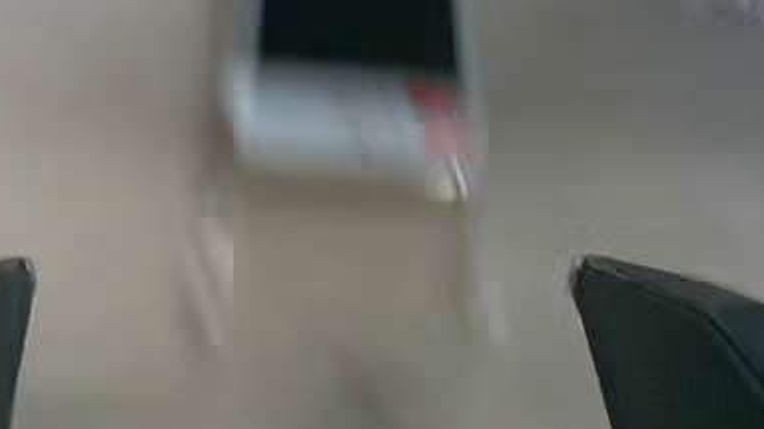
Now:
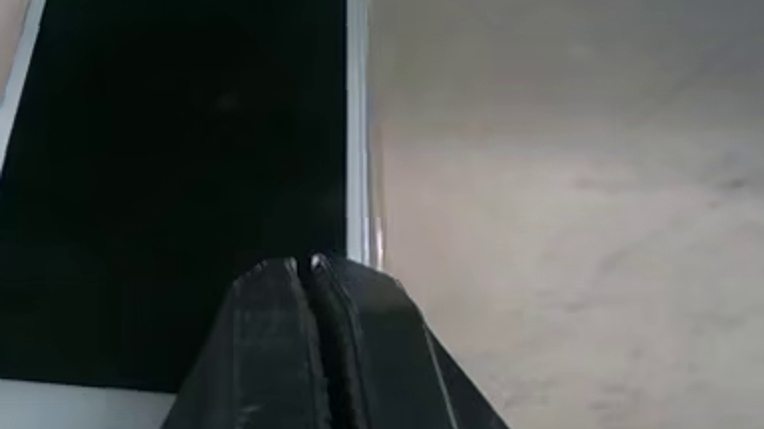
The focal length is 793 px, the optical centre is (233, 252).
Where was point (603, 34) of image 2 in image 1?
[632, 16]
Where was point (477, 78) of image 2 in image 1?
[542, 47]
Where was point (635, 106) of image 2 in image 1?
[654, 69]
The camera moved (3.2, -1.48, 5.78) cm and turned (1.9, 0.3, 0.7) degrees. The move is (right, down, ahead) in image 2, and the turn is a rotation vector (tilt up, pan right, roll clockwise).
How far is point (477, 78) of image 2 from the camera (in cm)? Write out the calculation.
In image 1: (542, 47)
Lens distortion: small
Without the rotation = (542, 47) rotated by (-1.9, -0.3, -0.7) degrees = (532, 72)
Shift in x = 532 - 477 = 55 px
Pixels from centre = 532 - 233 = 299 px
Depth = (focal length * move right - pixels from centre * move ahead) / shift = (793 * 3.2 - 299 * 5.78) / 55 = (2537.6 - 1728.22) / 55 = 809.38 / 55 = 14.7 cm
